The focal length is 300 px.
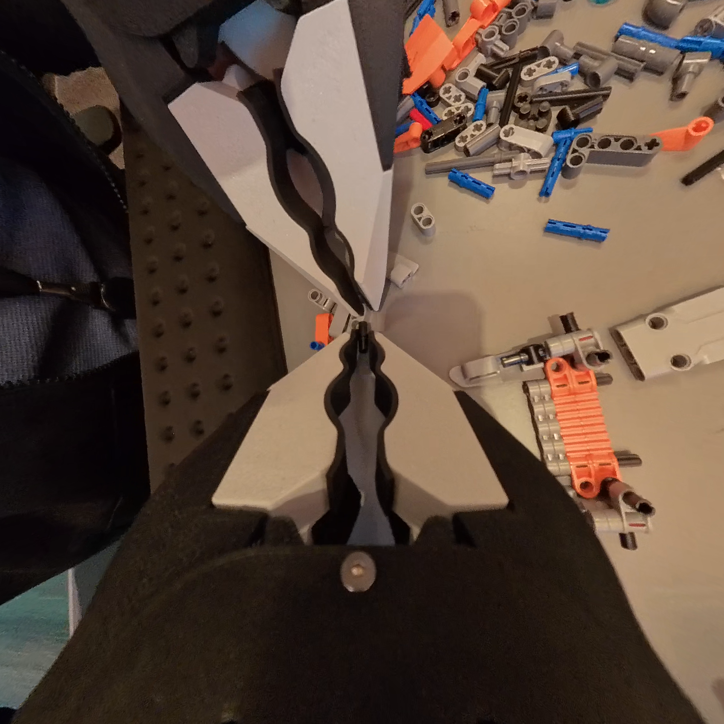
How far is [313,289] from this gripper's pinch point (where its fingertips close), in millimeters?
48

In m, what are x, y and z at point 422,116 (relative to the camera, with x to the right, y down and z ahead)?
(0.032, -0.130, 0.161)

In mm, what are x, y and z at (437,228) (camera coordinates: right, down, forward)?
(39, -69, 157)

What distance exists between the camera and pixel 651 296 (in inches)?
4.89

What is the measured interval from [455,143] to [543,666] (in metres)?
0.189

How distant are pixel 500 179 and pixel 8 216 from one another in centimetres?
30.5

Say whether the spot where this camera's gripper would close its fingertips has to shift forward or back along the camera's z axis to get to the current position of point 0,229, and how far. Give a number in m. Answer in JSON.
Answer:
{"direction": "forward", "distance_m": 0.043}

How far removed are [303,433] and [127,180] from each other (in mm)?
251

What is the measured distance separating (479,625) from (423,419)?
46mm

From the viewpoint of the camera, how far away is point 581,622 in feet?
0.145

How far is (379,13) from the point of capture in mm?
79

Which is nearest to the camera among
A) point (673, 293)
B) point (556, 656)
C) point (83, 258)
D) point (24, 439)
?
point (556, 656)

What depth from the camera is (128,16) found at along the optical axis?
0.082 m

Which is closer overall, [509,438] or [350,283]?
[509,438]

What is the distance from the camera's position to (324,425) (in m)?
0.082

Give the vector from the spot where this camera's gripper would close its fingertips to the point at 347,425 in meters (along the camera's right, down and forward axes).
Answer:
(-0.008, 0.049, 0.011)

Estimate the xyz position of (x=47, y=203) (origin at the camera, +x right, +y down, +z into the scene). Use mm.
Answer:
(-227, -115, 220)

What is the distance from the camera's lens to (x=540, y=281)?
0.139 m

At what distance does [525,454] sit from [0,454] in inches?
9.71

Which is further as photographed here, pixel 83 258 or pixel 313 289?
pixel 83 258

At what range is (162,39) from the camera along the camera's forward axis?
0.289ft

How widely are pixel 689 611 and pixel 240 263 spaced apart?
25.1cm

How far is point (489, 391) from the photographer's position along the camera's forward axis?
5.59 inches

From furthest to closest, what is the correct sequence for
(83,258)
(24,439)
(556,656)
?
1. (83,258)
2. (24,439)
3. (556,656)

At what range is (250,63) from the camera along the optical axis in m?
0.103

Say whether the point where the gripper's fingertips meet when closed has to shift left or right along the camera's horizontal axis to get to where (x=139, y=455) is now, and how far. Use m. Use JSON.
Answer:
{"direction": "left", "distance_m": 0.167}
